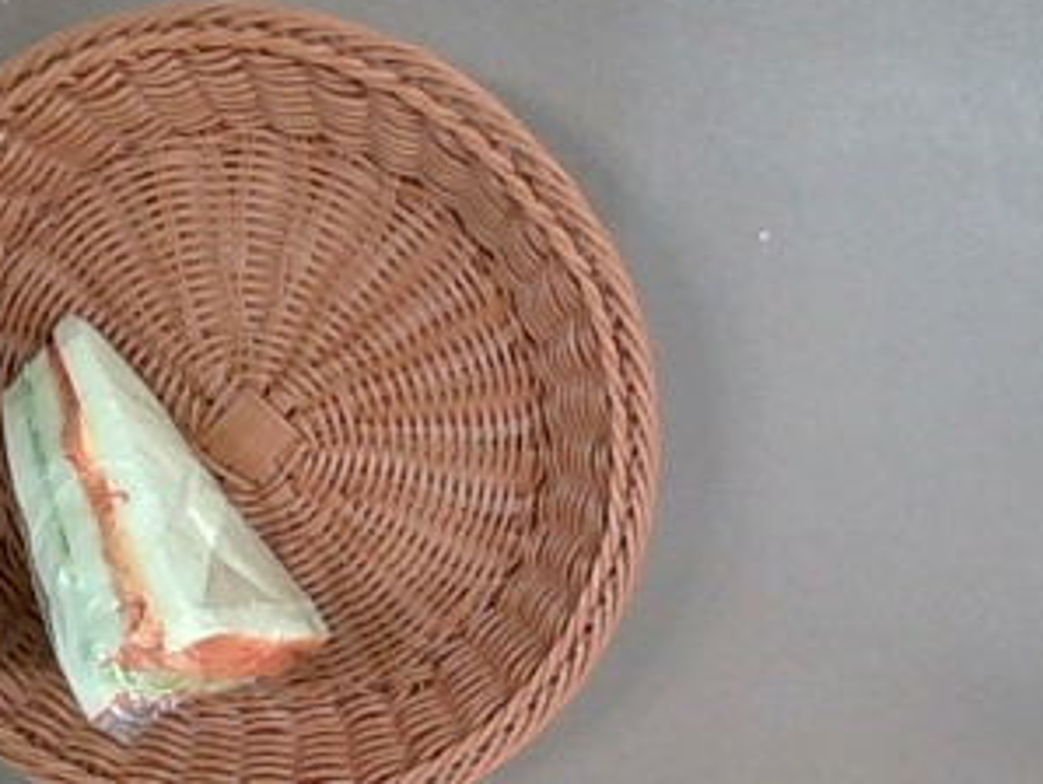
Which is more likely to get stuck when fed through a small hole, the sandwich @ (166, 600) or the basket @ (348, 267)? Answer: the basket
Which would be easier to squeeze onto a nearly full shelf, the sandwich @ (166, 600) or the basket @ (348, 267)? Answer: the sandwich
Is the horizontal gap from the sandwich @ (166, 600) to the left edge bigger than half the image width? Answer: no
